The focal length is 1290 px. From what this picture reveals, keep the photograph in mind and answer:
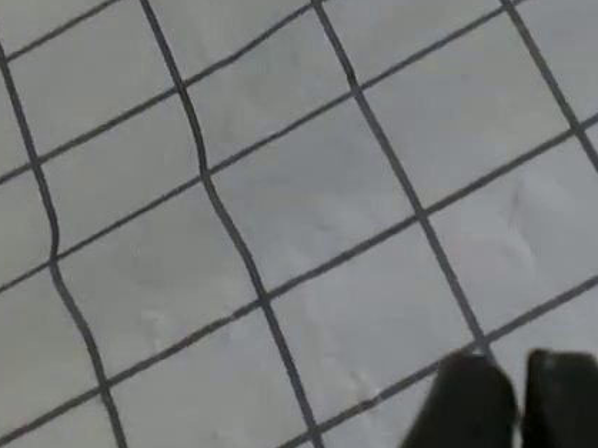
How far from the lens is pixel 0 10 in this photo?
0.42 meters

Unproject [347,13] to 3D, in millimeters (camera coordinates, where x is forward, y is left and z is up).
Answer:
(370, -14, 61)

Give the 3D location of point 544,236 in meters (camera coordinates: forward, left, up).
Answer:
(0.325, -0.062, -0.003)

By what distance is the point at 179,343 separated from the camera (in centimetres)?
35.2

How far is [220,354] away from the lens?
347 mm

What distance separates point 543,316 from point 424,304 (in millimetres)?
31

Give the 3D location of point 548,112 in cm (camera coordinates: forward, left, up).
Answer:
(33.6, -6.6, 2.9)

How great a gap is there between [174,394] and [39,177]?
0.08m

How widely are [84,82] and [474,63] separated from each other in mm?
120

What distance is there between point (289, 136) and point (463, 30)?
5.7 cm

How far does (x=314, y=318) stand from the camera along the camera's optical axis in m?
0.34

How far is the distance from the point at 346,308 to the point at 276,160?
1.95 inches

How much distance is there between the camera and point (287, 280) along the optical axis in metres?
0.35

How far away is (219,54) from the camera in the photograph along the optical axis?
381 millimetres

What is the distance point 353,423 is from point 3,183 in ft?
0.44

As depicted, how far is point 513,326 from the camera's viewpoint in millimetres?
320

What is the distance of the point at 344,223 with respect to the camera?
347 millimetres

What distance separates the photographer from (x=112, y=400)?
353 millimetres
